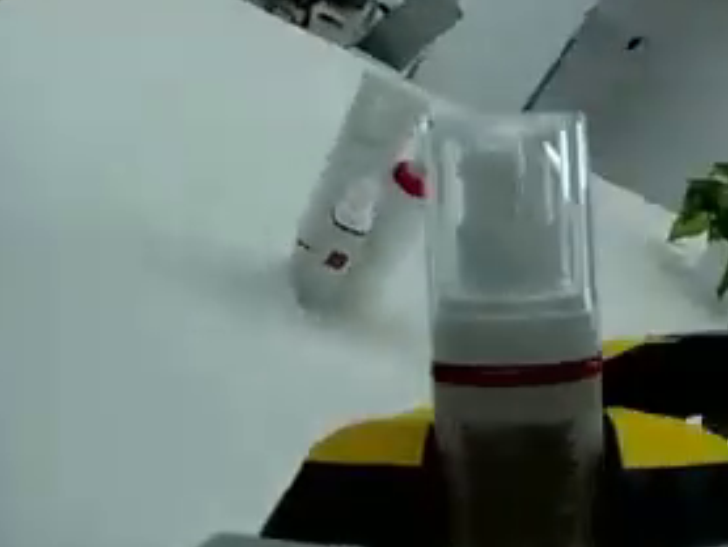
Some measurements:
Input: Looking at this photo, what's the depth of the surface at (446, 461) in cm? Number only.
Output: 9.4
Input: Does the white table at pixel (74, 320) or the pump bottle at pixel (514, 425) sit farther from the camera?
Output: white table
Input: Distance of the pump bottle at pixel (514, 425) relative to the white table at pixel (74, 320) in cm? Number only.
Output: 31.6
Input: nearer the camera? the surface at (90, 242) or the surface at (645, 192)
Output: surface at (90, 242)
Input: What's the distance to the surface at (522, 221) from the camera position in cm? Number only.
Output: 8.4
Input: From this vantage point, how far off is the surface at (171, 323) in cm? Number only.
Output: 36.5
